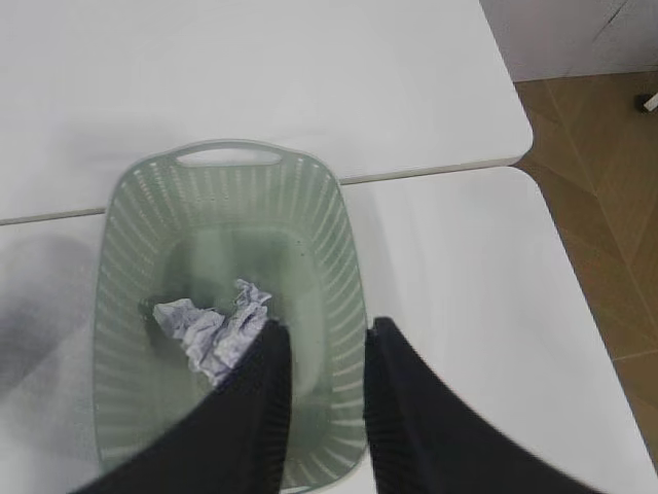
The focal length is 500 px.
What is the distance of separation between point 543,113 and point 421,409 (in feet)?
5.011

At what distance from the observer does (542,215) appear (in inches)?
18.05

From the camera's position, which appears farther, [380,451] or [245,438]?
[380,451]

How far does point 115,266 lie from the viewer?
320 millimetres

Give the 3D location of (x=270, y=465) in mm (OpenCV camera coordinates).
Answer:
(-10, 39, 84)

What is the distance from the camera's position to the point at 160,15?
1.612ft

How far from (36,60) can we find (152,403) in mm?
324

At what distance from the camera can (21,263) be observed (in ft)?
1.258

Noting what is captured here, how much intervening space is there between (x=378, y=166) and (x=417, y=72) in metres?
0.119

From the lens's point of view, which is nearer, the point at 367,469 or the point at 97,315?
the point at 97,315

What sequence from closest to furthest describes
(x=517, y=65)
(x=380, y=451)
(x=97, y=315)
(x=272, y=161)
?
(x=380, y=451) < (x=97, y=315) < (x=272, y=161) < (x=517, y=65)

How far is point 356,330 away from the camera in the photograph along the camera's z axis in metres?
0.325

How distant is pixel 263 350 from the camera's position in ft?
0.323

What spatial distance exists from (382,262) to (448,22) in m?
0.285

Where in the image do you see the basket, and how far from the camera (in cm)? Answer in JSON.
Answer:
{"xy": [222, 160], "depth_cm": 34.8}

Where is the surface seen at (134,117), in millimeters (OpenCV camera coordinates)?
(-173, -96, 445)

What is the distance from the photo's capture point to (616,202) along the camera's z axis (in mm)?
1359

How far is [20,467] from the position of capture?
33.0 cm
